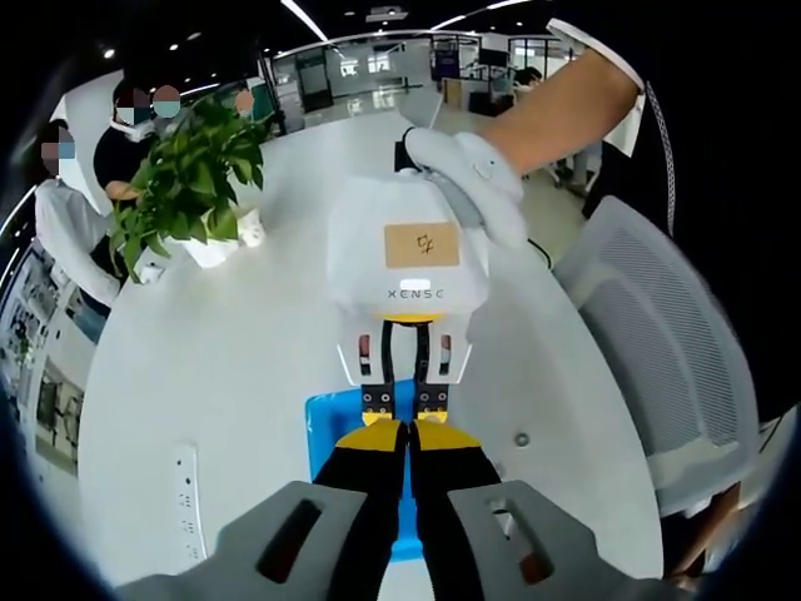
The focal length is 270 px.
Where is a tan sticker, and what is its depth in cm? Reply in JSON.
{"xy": [416, 244], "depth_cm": 9.0}
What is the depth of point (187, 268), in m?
0.483
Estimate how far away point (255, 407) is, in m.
0.276
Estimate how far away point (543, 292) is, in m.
0.355
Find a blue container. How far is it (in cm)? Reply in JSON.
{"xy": [332, 413], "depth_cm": 26.0}
